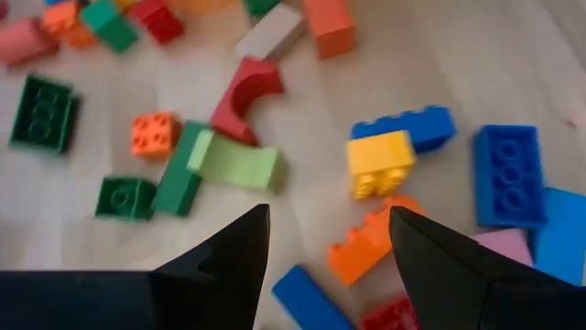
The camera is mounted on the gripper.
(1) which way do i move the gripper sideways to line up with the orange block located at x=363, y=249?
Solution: right
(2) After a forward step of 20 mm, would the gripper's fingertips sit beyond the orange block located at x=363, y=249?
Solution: no
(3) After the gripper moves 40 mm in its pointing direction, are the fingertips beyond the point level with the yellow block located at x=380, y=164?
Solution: no
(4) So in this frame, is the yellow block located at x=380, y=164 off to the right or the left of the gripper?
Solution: right
